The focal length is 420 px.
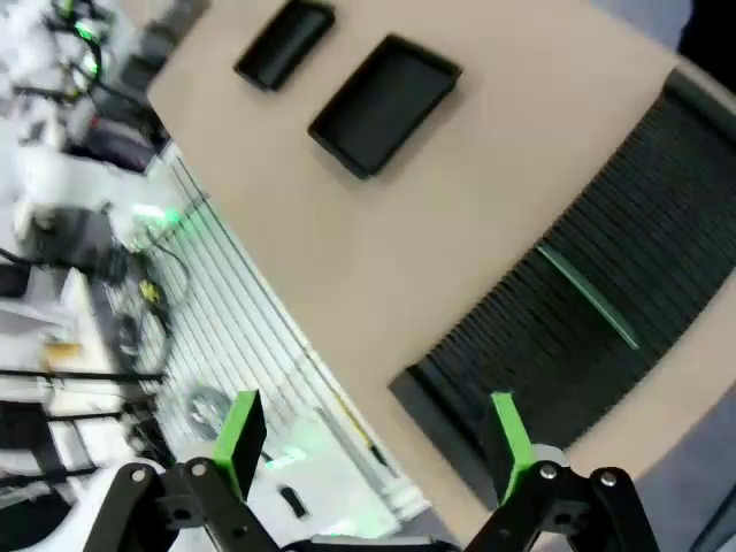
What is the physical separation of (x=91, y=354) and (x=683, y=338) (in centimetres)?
130.8

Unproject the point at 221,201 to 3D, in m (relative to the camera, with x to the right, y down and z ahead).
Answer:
(-0.248, -0.142, 0.653)

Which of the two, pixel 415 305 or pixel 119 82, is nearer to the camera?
pixel 415 305

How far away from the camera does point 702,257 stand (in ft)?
1.030

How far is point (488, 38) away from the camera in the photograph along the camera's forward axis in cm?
46.5

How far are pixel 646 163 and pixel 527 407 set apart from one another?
0.285 meters

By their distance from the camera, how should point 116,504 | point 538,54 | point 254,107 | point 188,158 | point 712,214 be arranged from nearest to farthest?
point 116,504
point 712,214
point 538,54
point 254,107
point 188,158

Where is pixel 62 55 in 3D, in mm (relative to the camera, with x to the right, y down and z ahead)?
(-1327, -999, 1218)

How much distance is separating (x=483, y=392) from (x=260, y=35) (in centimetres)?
69.1

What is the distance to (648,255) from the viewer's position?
34.5cm

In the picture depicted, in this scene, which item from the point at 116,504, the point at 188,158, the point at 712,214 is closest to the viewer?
the point at 116,504

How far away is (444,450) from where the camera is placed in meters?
0.396

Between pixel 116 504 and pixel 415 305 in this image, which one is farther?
pixel 415 305

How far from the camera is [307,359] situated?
2.249 feet

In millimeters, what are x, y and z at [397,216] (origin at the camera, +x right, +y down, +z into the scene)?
(35, -85, 501)

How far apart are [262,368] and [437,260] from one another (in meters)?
0.423

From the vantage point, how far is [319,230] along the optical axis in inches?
21.71

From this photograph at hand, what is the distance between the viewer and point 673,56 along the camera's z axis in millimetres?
345

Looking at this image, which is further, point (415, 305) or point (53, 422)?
point (53, 422)

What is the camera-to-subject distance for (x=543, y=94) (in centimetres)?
42.7

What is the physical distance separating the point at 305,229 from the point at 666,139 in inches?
18.48

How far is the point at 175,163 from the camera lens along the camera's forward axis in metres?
0.955

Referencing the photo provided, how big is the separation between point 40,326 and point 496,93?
4.025 feet
